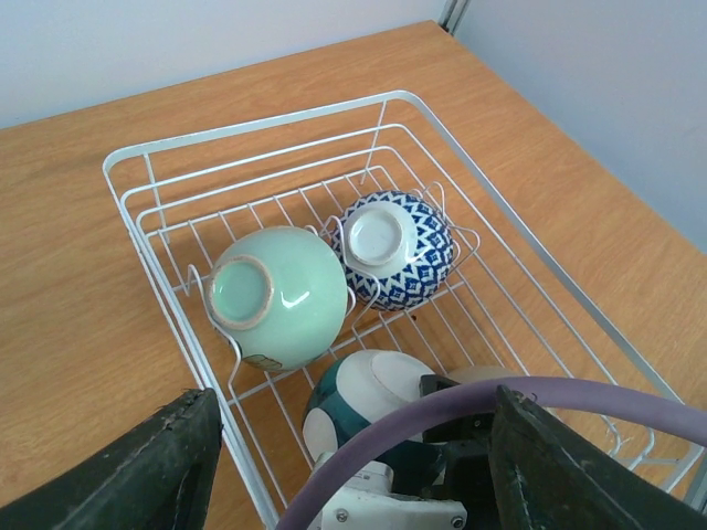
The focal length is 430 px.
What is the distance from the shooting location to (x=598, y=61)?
2.162ft

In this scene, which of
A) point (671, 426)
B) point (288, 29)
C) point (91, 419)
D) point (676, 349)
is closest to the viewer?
point (671, 426)

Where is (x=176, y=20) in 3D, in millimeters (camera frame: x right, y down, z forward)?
(-193, -269, 477)

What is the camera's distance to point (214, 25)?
0.512 m

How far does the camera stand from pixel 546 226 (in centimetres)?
56.7

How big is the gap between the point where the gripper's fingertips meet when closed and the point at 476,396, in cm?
4.0

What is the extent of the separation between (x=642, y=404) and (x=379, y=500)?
0.138 m

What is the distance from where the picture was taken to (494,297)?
1.587ft

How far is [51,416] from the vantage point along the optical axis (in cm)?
32.2

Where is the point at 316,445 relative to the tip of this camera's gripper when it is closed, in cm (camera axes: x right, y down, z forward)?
(-2.3, 8.8, 19.0)

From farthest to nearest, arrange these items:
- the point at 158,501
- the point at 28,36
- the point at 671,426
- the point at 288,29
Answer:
the point at 288,29 > the point at 28,36 > the point at 671,426 > the point at 158,501

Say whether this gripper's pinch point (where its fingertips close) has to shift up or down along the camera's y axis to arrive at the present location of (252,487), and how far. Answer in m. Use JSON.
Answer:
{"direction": "down", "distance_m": 0.090}

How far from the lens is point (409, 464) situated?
0.233 meters

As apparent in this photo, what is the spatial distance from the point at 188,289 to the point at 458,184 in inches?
14.18

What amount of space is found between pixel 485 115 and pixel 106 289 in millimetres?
570

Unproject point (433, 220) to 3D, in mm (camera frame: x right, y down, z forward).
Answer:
(73, -36, 379)

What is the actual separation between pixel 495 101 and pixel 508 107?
0.079 feet

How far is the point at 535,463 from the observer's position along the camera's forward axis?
7.1 cm

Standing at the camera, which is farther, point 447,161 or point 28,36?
point 447,161

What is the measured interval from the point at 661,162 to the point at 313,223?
0.558 metres

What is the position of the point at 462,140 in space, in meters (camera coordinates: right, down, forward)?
(0.161, -0.173, 0.618)

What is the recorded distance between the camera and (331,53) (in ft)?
2.136

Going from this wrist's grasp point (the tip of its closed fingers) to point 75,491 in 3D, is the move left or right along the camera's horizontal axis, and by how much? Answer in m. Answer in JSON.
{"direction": "left", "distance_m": 0.035}

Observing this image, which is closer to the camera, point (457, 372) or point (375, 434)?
point (375, 434)

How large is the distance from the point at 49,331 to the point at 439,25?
30.05 inches

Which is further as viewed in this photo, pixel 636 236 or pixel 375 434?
pixel 636 236

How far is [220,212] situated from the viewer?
0.449 m
